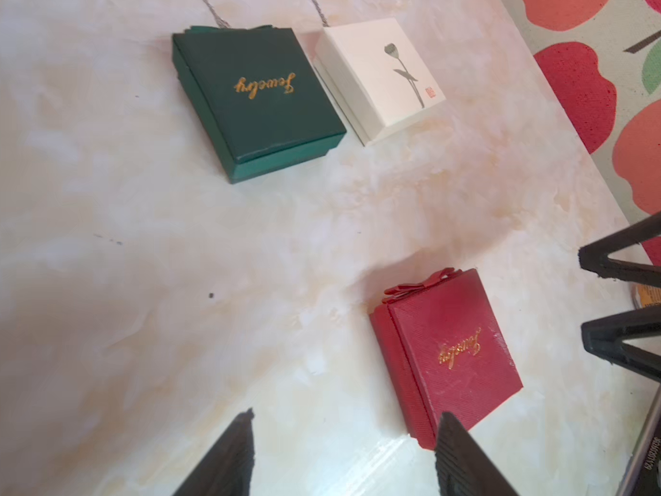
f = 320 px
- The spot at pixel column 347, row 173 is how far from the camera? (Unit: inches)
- I'd estimate 10.2 in.
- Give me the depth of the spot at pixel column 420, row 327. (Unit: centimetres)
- About 19.6 cm.
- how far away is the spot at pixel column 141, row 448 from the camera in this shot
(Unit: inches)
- Its depth is about 6.3 in.
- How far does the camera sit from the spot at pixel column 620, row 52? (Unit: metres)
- Its depth is about 0.449 m.
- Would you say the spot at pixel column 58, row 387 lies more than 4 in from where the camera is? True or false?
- true
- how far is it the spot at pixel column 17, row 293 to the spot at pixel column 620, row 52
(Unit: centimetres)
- approx 70.7 cm
